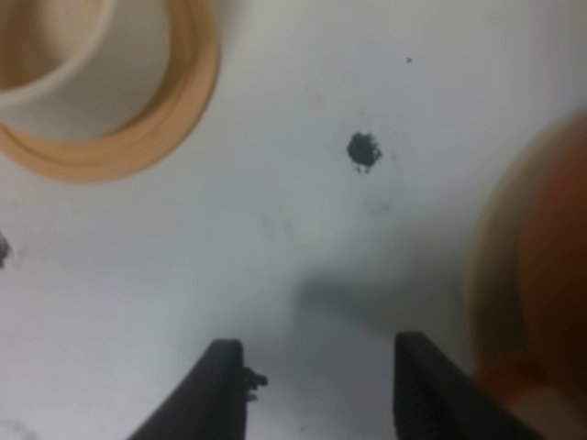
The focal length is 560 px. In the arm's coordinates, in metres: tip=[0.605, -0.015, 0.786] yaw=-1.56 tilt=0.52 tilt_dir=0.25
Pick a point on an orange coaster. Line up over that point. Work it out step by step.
Orange coaster: at (113, 156)
Where the gripper would land: (315, 344)
Gap right in the picture ≈ -0.055 m
Gap up in the picture ≈ 0.052 m
Picture right, in the arm's axes = (cos(yaw), sin(yaw)) = (cos(-1.56), sin(-1.56)) = (0.011, -1.000)
Picture up, in the arm's axes = (-sin(yaw), cos(yaw)) = (1.000, 0.011)
Move = gap right × picture right + gap up × picture up = -0.055 × (0.011, -1.000) + 0.052 × (1.000, 0.011) = (0.051, 0.056) m
Target = tip + move = (0.605, -0.015) + (0.051, 0.056) = (0.656, 0.041) m
Distance to move = √(0.051² + 0.056²) = 0.076 m
Lined up already (within 0.02 m)? 0.076 ≥ 0.02, so no
